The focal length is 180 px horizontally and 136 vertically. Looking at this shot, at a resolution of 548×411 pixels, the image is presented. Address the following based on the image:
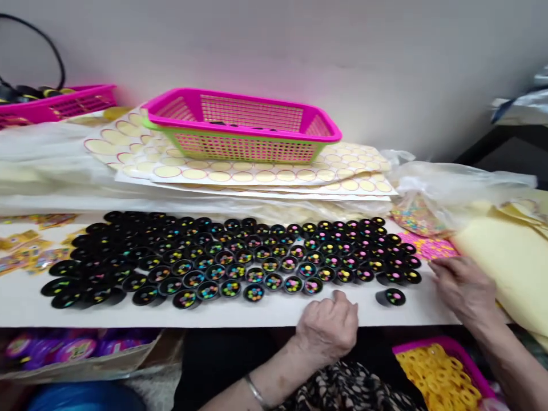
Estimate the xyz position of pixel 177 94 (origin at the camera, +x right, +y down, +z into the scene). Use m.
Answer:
(-0.206, -0.318, 0.405)

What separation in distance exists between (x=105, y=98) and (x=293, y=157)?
48.6 cm

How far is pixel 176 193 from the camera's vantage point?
350mm

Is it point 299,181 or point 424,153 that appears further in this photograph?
point 424,153

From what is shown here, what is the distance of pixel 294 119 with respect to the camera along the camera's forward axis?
48.9cm

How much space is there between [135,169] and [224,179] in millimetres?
147

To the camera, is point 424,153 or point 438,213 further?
point 424,153

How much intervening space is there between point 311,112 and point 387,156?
0.889 ft

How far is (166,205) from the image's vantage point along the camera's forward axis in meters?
0.367

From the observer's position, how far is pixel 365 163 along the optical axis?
1.374 ft

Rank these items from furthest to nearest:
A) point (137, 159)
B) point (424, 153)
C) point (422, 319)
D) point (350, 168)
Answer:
1. point (424, 153)
2. point (350, 168)
3. point (137, 159)
4. point (422, 319)

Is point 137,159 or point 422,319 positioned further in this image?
point 137,159

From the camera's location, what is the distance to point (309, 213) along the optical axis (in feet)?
1.322

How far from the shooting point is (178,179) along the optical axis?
33.4cm

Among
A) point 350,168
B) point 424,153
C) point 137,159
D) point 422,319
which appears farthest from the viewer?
point 424,153

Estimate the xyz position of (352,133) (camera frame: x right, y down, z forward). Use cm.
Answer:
(28.0, -34.3, 62.2)

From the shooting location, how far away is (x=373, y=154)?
0.466m

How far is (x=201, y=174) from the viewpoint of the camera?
1.147ft

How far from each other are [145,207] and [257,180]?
0.735 ft

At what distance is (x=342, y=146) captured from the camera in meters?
0.483

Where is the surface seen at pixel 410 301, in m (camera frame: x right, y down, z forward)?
(0.242, 0.225, 0.304)

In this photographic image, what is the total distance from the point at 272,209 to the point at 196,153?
0.213 metres

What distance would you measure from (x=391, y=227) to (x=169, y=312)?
482 mm
